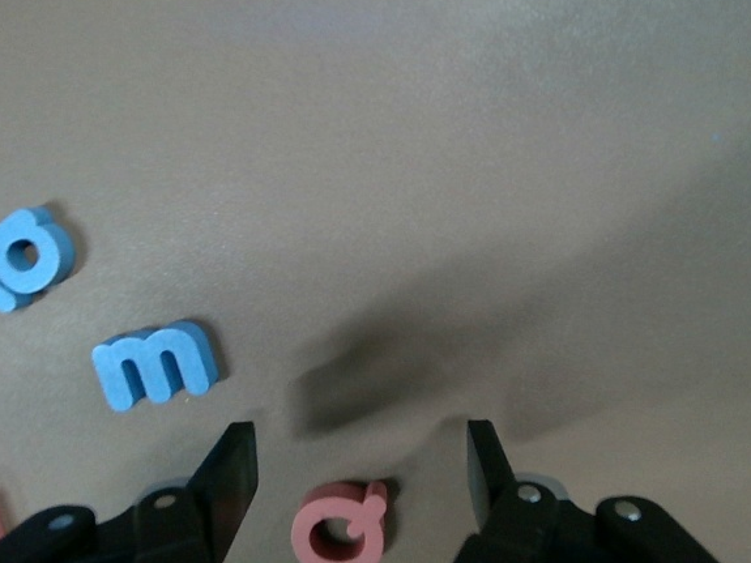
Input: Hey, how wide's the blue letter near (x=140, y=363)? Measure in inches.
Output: 1.0 in
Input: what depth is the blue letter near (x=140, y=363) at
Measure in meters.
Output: 0.163 m
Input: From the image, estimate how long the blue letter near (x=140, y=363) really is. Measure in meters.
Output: 0.038 m
